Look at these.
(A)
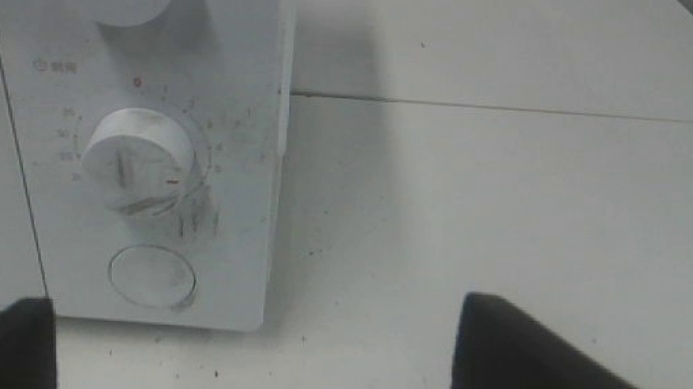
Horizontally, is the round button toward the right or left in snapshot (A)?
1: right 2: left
2
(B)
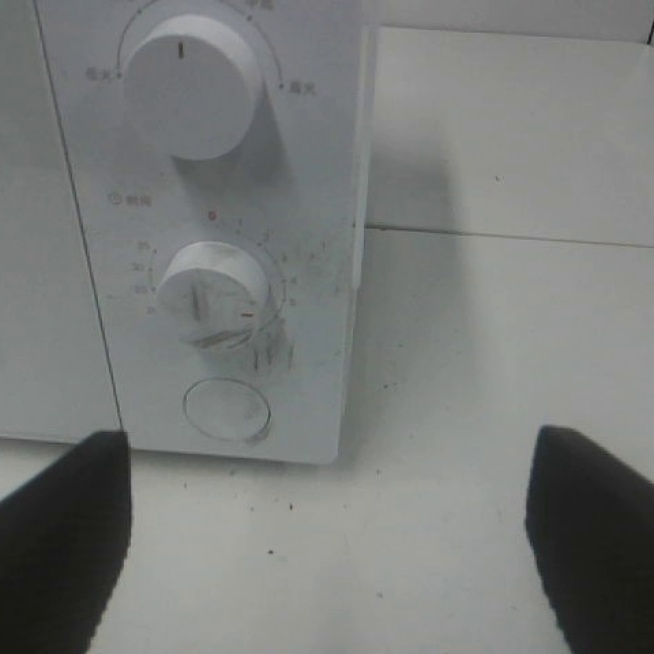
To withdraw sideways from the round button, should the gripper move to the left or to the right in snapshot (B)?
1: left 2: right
2
